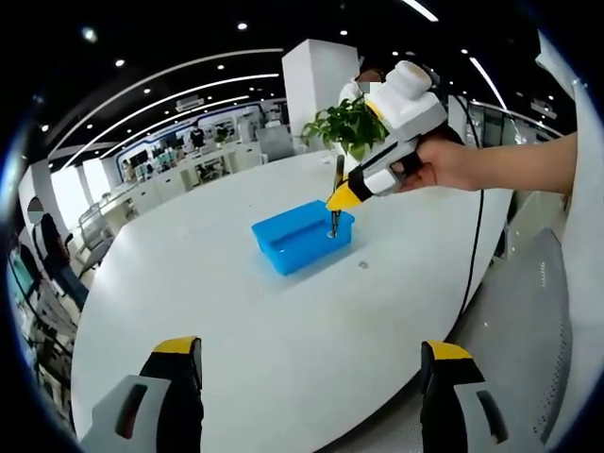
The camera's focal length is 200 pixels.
Give the depth of point (376, 270) relative to the camera.
32.3 centimetres, roughly.
Tell me the distance from the viewpoint to point (454, 177).
The camera is 18.1 centimetres from point (454, 177).
How far into the scene is the leafy plant, counting from the camera? Don't guess: give absent if it isn't shown.
Depth: 59.2 centimetres.
